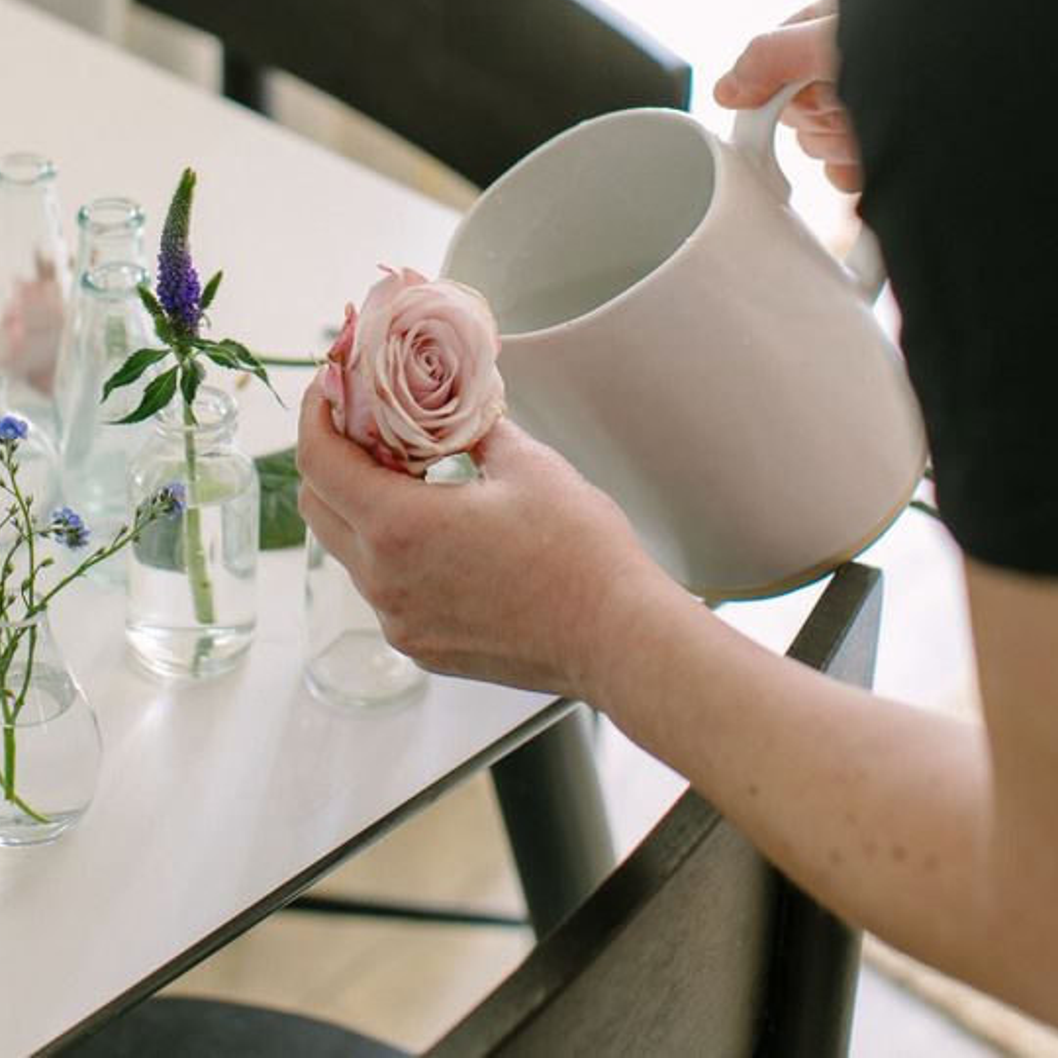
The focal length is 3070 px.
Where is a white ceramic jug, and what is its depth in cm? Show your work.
Location: (696, 347)
Opposite edges: (543, 147), (853, 555)
Size in the image = sqrt((853 - 543)^2 + (555 - 147)^2) = 512 px
Physical size: about 20.5 cm
Distance = focal length * physical size / size in the image = 3070 * 20.5 / 512 = 122.9 cm
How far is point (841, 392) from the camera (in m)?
1.226
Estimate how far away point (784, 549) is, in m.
1.239
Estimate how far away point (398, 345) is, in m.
1.149
